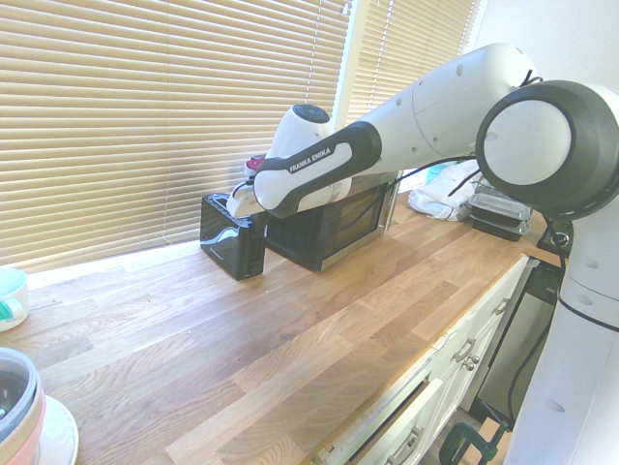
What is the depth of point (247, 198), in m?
0.745
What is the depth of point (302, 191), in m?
0.569
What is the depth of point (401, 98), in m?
0.474
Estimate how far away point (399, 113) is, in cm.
46.9
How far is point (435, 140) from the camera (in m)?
0.452
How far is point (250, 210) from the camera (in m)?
0.791
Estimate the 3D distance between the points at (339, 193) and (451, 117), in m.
0.274
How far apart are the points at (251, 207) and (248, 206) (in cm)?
1.4
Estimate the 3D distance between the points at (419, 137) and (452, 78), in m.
0.072
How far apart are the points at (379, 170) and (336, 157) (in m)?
0.060
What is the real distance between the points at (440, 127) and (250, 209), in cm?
44.9
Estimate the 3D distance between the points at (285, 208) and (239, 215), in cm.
20.5
